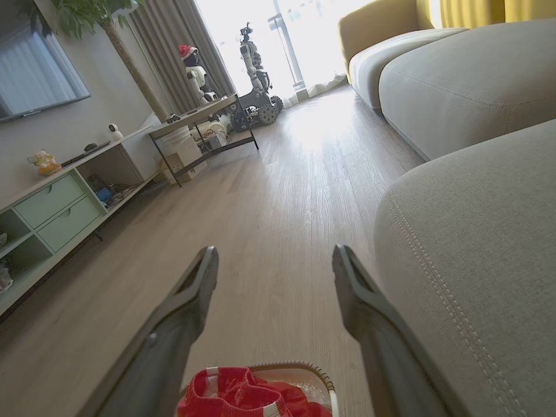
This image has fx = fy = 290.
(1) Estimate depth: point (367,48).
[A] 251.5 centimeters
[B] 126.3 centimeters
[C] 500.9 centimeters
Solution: [A] 251.5 centimeters
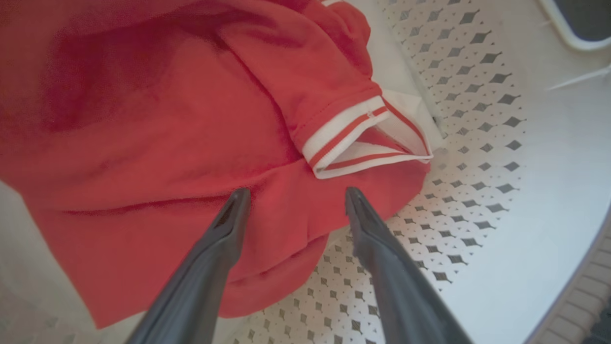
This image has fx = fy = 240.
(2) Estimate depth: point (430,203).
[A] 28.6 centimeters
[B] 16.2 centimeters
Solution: [B] 16.2 centimeters
